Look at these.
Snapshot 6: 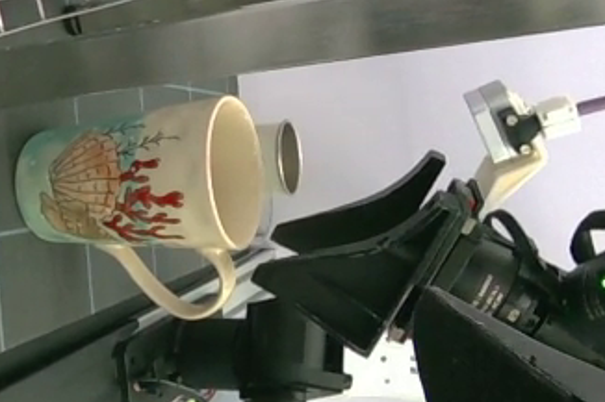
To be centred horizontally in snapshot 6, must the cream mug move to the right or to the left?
right
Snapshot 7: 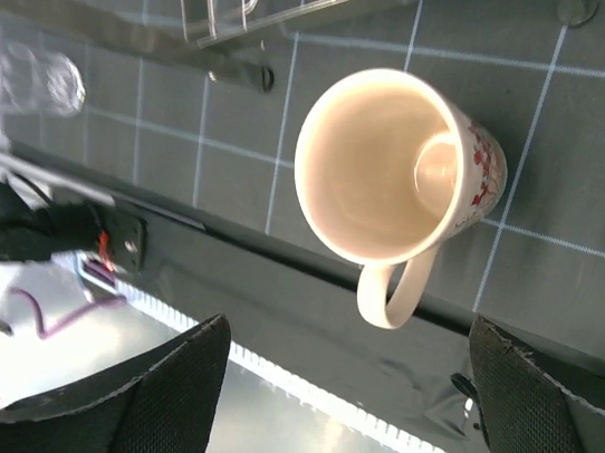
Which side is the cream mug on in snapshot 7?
right
